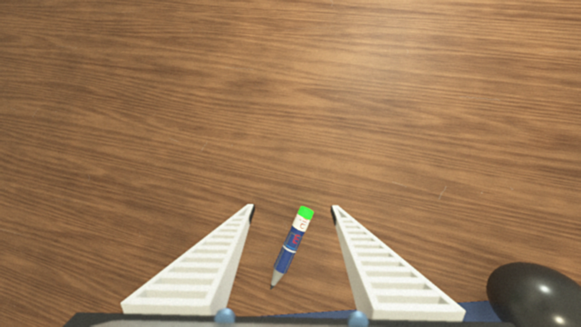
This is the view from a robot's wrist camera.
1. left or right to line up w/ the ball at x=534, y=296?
right
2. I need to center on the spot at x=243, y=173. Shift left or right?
left
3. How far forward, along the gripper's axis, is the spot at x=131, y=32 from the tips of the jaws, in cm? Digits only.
25.5
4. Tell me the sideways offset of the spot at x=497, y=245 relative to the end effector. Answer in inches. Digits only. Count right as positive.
8.5
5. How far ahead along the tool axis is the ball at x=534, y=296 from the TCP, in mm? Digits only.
17
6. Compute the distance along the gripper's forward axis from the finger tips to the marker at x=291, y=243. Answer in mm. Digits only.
85
